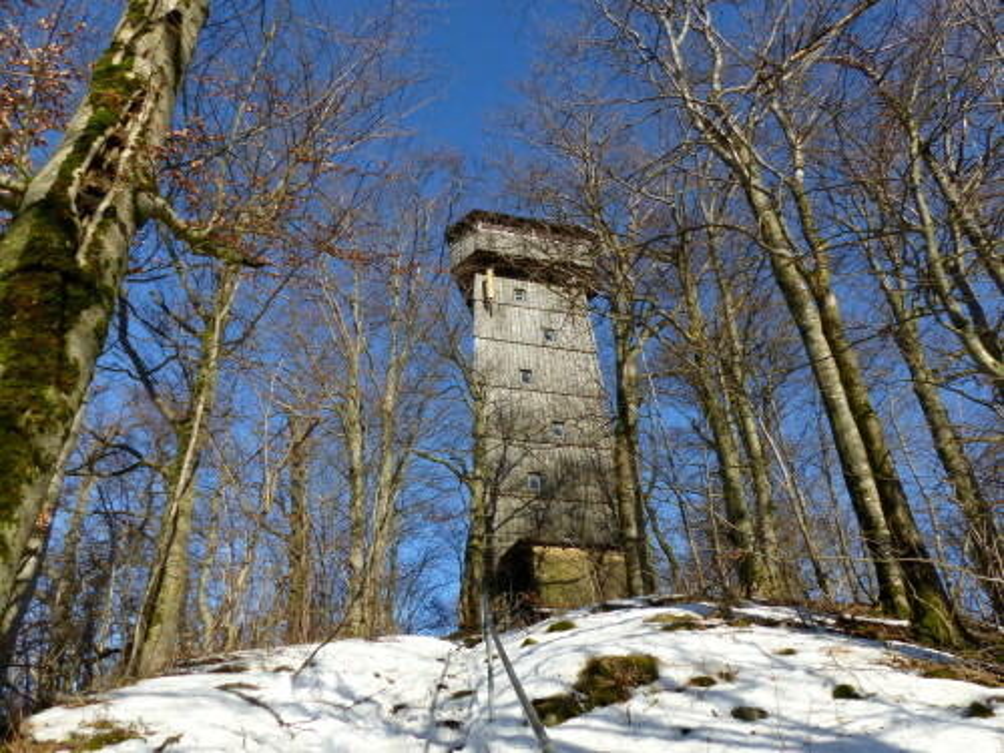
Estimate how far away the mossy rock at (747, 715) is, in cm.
423.4
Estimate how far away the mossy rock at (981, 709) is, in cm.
374.8
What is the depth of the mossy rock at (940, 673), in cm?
427.5
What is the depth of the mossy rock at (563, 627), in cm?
680.1
